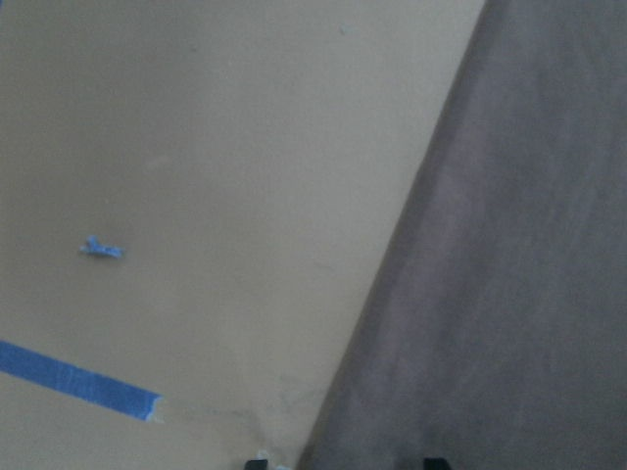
Can you tell how far point (303, 68) is from the camera?
=> 0.148 metres
What is the Euclidean distance between point (303, 68) and point (266, 254)?
=> 0.062 metres
Find the distance between point (237, 131) and the camera.
=> 0.149 metres
Could you tell me how far apart point (118, 355) and point (251, 217) really are?
=> 0.064 metres
Please report the distance between the lens and point (266, 254).
=> 0.151 metres
Work out how far point (251, 217) is from the camera's viewpoint.
=> 0.151 metres
Camera-to-point (551, 223) range?
=> 0.154 metres
